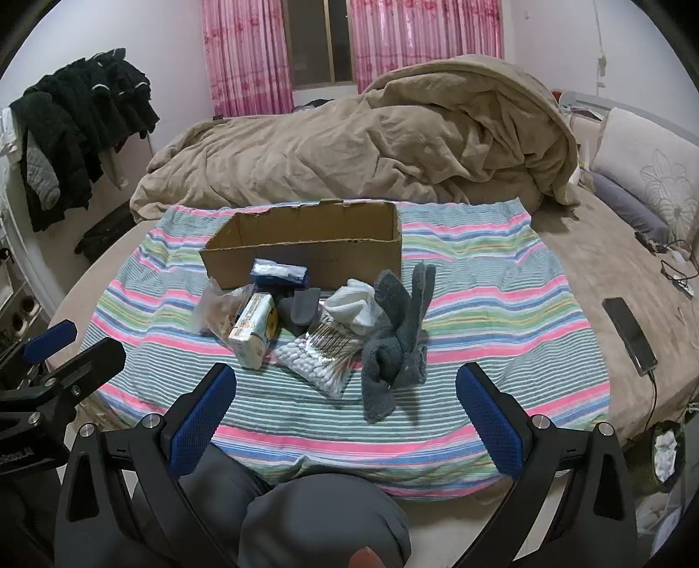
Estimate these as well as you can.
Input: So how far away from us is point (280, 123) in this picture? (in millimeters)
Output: 722
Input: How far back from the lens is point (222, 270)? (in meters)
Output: 0.328
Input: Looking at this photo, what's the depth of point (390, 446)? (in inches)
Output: 8.1
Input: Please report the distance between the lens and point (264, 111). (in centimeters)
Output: 232.4
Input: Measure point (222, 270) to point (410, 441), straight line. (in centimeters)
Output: 29.6
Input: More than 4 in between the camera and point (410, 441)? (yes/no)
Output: yes
